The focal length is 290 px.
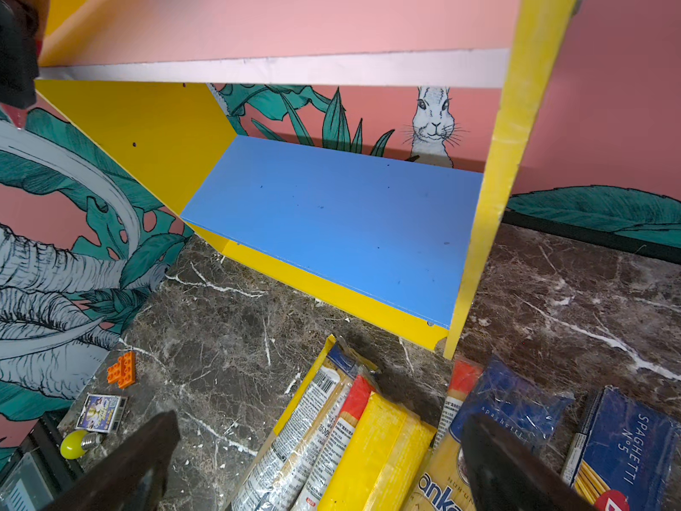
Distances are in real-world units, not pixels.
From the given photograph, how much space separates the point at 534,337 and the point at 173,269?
0.720 m

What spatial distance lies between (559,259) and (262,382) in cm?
50.7

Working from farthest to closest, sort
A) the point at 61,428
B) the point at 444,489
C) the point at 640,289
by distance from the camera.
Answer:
the point at 61,428 > the point at 640,289 > the point at 444,489

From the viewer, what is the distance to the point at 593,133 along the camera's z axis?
1.277ft

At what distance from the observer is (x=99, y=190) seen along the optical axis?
1.802ft

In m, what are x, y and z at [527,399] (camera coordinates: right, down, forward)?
(0.199, 0.145, 0.319)

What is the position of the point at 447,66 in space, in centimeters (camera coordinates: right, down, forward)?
(3.6, -6.0, 10.3)

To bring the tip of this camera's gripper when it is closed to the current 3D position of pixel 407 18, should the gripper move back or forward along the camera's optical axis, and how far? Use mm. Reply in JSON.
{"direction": "forward", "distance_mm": 25}

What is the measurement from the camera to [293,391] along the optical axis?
0.466 m

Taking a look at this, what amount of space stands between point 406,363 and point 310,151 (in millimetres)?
364

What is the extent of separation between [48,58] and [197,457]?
20.80 inches

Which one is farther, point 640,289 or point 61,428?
point 61,428

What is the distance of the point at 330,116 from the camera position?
56.2cm

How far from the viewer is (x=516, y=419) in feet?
1.030

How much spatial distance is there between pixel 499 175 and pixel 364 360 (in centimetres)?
37.4

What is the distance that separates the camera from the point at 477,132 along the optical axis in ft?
1.500

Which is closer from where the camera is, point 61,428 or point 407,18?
point 407,18

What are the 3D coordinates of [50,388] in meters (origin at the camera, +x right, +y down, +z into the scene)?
(-0.626, 0.266, 0.558)

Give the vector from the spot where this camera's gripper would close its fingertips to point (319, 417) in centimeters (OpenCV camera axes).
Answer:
(-2.3, 15.9, 30.0)

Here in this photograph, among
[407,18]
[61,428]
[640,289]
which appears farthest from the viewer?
[61,428]

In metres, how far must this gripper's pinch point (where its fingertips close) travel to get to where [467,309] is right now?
0.203

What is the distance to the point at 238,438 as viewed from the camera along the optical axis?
450 mm

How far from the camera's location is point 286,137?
66.9cm

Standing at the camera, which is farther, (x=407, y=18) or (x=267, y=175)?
(x=267, y=175)

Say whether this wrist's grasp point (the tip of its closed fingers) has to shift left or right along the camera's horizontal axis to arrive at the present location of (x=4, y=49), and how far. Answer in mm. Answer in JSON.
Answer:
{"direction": "left", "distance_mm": 226}

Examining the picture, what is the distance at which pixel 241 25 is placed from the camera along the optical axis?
0.519ft

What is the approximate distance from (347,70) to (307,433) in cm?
40.2
